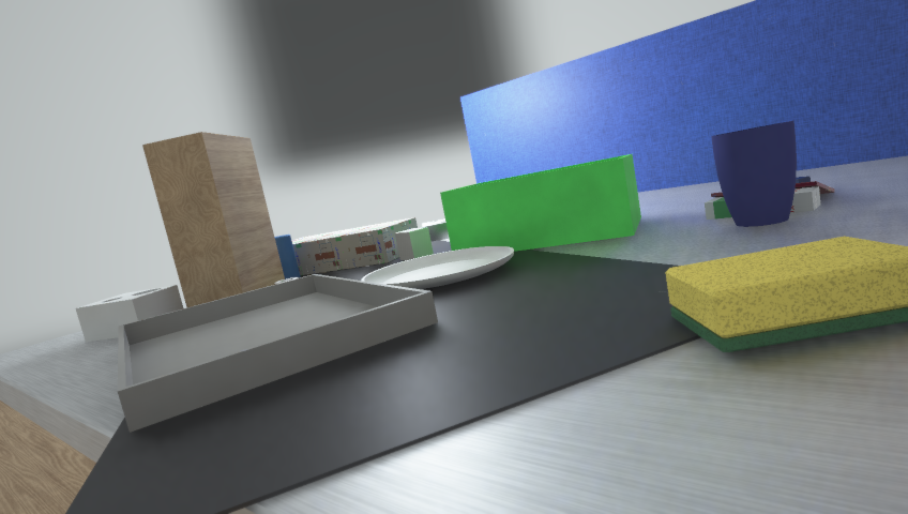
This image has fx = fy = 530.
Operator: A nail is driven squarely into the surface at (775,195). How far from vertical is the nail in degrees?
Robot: 79°.
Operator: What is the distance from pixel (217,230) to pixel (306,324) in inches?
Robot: 8.9 inches.
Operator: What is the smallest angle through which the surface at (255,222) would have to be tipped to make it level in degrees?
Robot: 90°.
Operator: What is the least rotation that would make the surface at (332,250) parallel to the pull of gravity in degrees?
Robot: 0°.
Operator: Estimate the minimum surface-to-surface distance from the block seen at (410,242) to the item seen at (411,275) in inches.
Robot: 3.2 inches.
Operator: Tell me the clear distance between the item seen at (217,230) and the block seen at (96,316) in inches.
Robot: 0.6 inches.
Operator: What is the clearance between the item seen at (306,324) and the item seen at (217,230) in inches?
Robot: 2.1 inches.
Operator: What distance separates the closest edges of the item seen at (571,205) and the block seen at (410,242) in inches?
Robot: 2.0 inches.
